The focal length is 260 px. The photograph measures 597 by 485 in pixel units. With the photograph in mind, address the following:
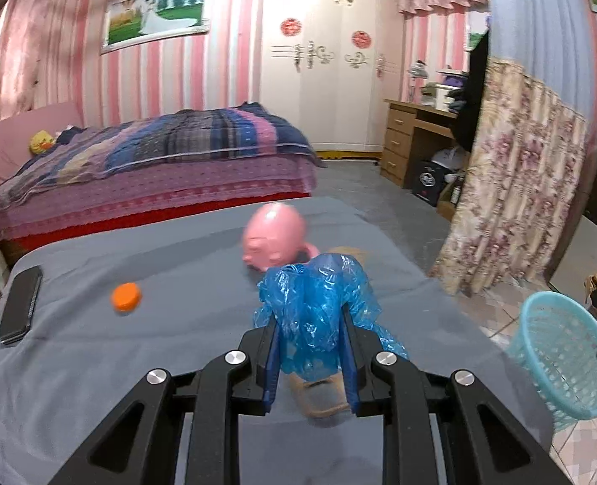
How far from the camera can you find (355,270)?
12.5 cm

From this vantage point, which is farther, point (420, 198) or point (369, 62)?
point (369, 62)

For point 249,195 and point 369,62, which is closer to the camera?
point 249,195

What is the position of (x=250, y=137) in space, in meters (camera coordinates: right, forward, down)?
(-0.223, 1.110, -0.478)

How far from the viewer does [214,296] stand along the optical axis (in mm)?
300

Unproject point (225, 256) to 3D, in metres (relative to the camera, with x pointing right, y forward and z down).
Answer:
(-0.104, 0.364, 0.020)

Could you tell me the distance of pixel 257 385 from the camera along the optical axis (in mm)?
66

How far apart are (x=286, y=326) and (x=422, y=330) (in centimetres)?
22.6

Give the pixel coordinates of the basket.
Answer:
[563,356]

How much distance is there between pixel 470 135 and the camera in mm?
1169

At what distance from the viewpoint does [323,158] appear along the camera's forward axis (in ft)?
8.804

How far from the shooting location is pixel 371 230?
44.1cm

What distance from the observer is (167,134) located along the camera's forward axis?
107.9cm

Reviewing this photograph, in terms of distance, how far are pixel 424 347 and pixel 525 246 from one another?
1169 millimetres

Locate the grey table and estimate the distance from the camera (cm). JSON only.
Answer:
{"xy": [99, 356], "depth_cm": 20.4}

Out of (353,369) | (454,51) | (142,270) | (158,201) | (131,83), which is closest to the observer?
(353,369)

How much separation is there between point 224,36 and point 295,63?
1.014 metres

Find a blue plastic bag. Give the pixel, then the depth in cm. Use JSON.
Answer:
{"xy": [316, 310], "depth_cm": 10.4}

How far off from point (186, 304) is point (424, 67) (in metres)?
2.464

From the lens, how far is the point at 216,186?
1.144 meters
